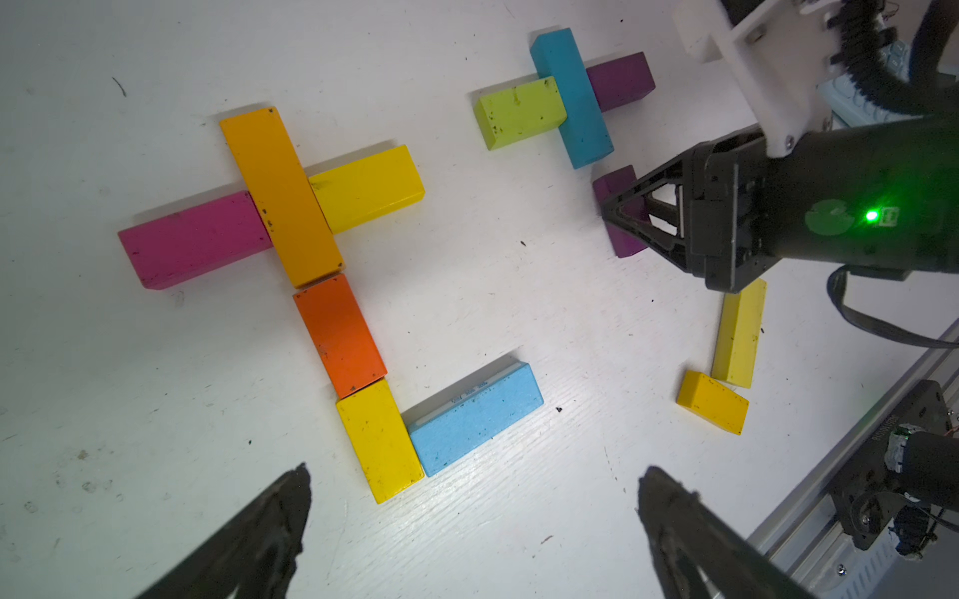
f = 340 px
What is the full left/right, up/down, forward/back move of the jaws toward the magenta block at column 191, row 242 (millimetres)?
=> 143mm to the left, 34mm up and 101mm forward
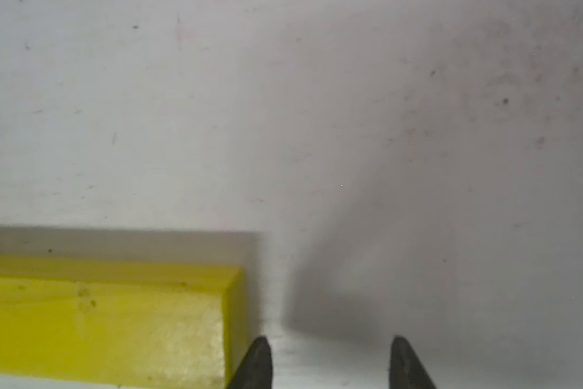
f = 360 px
What is the full left/right, up/down, forward/back move of the jaws toward the lemon-yellow rectangular block at column 93, row 321 (millimetres)?
=> 64mm to the left, 5mm up and 6mm forward
